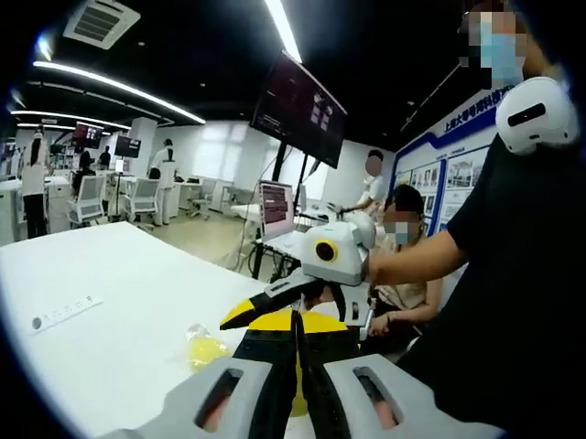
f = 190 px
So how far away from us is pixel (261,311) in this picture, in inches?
7.8 inches
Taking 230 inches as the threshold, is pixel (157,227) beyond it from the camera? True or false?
False
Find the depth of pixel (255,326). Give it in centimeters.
8.4 centimeters
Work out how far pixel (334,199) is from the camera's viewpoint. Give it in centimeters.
460.8 centimeters
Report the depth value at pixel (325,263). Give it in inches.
8.4 inches
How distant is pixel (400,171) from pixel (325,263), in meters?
4.115 meters
